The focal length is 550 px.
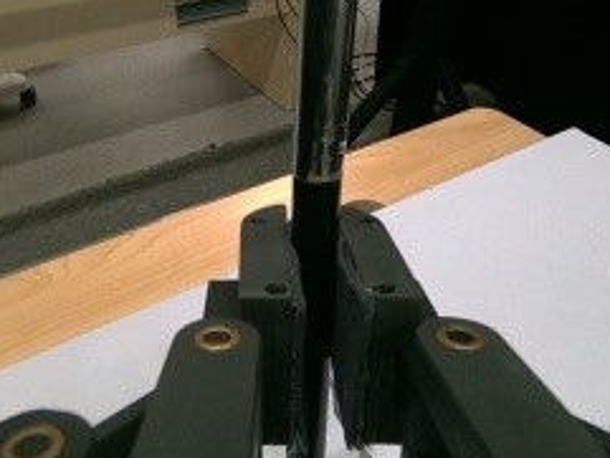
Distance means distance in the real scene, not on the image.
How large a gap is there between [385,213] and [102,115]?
1447 mm

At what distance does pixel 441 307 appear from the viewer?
379mm

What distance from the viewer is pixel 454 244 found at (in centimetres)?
42.7

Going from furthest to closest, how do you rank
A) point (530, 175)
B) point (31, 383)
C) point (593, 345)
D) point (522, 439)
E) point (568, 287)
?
point (530, 175)
point (568, 287)
point (593, 345)
point (31, 383)
point (522, 439)

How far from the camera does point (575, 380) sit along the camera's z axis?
1.134ft

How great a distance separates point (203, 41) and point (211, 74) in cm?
24.8

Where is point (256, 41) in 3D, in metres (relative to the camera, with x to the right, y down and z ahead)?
(-0.159, -0.608, 1.758)

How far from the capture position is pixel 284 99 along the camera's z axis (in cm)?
174.8

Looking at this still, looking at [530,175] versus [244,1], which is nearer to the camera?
[530,175]

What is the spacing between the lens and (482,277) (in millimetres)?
404

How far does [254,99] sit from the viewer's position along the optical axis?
179.9 centimetres

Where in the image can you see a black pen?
[322, 107]

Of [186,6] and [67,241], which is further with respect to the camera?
[186,6]

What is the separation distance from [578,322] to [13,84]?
1.677m

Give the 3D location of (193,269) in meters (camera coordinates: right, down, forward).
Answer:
(-0.085, 0.030, 0.409)

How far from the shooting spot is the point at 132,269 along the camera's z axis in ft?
1.322

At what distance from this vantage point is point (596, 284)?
0.409 meters

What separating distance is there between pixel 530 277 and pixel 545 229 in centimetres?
6.1
